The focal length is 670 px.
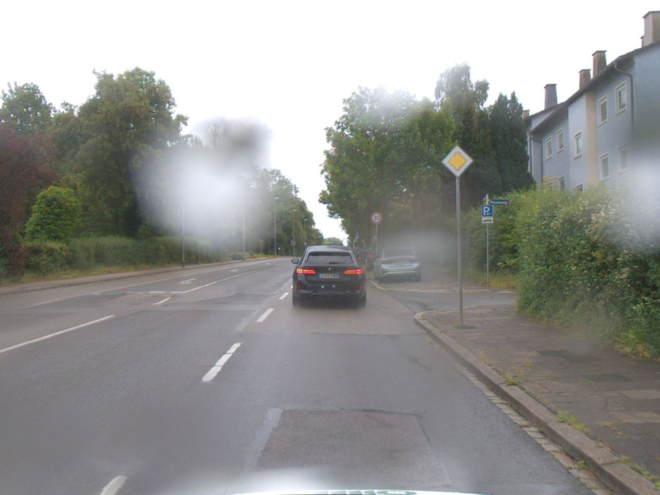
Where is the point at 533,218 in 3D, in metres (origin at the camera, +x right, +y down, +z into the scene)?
(4.04, -0.54, 13.20)

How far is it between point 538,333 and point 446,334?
142 cm

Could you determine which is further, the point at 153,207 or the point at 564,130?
the point at 153,207

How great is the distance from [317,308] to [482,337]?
20.9 ft

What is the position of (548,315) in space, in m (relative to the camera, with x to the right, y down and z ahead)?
(4.00, 1.19, 12.19)

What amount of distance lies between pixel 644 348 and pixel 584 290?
237 cm

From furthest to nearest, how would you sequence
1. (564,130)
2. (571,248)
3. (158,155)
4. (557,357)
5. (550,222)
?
(158,155) > (564,130) > (550,222) > (571,248) > (557,357)

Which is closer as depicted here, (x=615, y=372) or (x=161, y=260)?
(x=615, y=372)

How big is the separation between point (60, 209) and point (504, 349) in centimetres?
3242

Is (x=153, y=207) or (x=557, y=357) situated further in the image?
(x=153, y=207)

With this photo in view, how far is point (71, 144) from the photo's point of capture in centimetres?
4773

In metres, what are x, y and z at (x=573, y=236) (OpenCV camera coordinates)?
(4.10, -0.18, 11.25)

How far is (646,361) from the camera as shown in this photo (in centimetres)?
789

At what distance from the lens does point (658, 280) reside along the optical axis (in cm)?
868

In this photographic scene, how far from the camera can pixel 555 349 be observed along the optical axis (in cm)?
884

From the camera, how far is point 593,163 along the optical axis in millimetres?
33939

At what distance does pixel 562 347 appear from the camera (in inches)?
356

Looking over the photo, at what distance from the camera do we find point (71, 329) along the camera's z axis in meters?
11.4

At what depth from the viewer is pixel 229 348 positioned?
953 centimetres

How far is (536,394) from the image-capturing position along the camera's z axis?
6.51 m

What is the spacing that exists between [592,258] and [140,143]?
130 feet

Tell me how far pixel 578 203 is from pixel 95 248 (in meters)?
33.9

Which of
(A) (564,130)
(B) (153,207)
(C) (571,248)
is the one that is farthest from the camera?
(B) (153,207)
